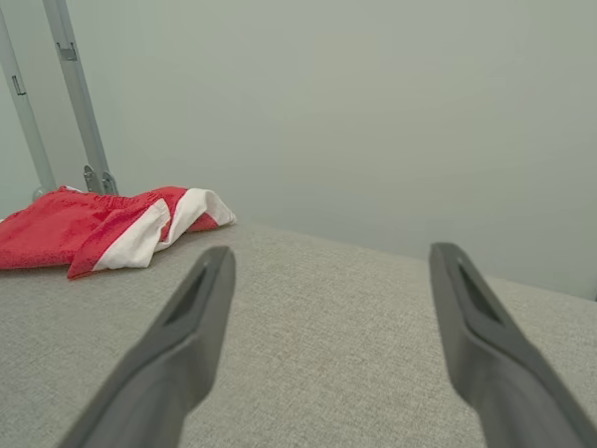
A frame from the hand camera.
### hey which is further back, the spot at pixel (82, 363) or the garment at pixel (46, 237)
garment at pixel (46, 237)

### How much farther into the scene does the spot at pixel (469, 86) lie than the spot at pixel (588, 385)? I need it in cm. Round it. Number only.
34

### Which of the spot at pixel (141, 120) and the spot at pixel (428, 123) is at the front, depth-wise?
spot at pixel (428, 123)

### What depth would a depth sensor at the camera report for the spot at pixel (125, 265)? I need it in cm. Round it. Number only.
41

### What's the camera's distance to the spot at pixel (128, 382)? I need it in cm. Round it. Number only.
7

